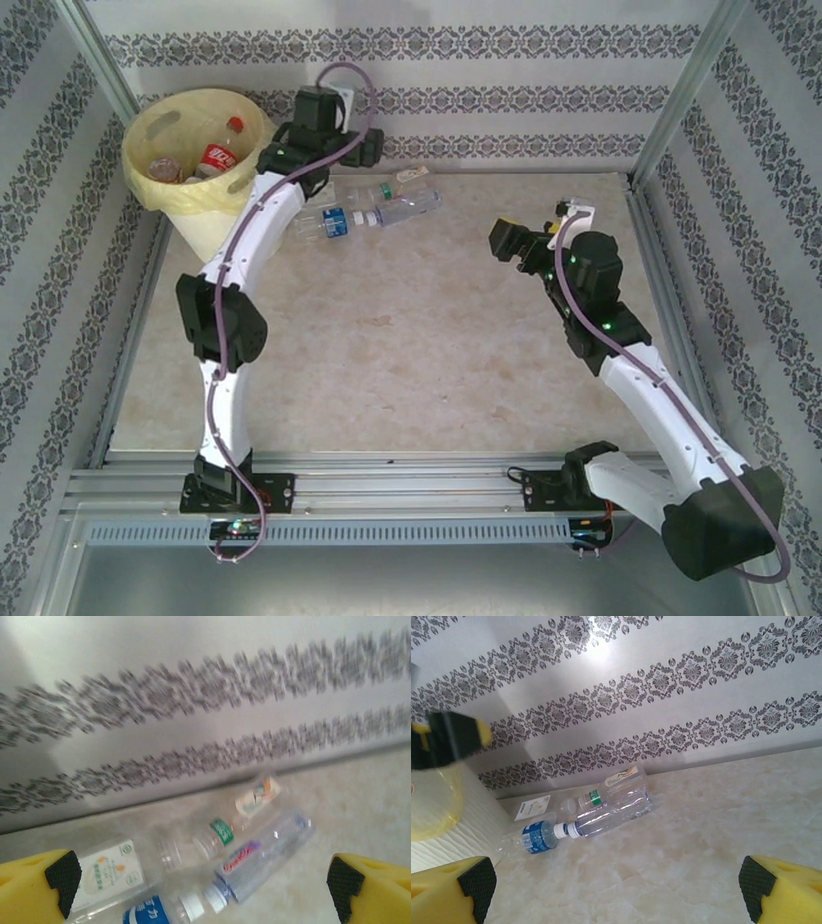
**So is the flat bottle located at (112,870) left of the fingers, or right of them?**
left

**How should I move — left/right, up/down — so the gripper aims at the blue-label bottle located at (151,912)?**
5.7 cm to the left, 19.5 cm down

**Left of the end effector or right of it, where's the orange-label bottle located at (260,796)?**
right

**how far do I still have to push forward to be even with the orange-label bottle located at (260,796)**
24.8 cm

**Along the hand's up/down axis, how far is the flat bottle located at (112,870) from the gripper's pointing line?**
18.1 cm down

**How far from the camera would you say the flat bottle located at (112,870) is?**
31.9 cm

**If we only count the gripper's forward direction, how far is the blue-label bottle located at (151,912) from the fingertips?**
11.5 cm

